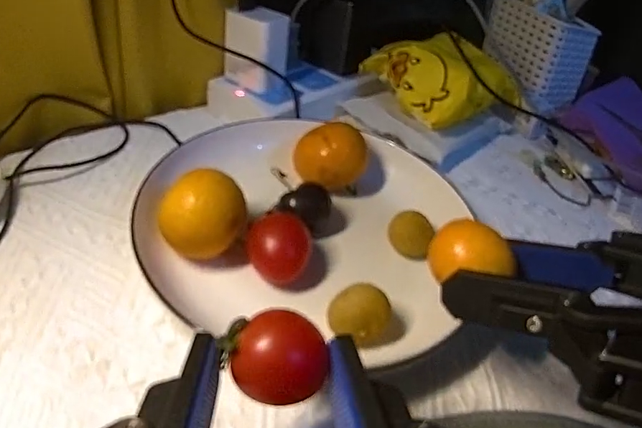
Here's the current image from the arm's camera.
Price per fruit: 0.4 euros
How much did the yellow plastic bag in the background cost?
I can't tell from the photo how much the yellow bag cost.
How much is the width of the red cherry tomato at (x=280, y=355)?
2.7 cm
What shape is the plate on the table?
The plate is round.
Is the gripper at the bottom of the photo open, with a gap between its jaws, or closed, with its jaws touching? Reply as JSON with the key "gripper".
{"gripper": "open"}
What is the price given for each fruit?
The price given is 0.4 euros per fruit.
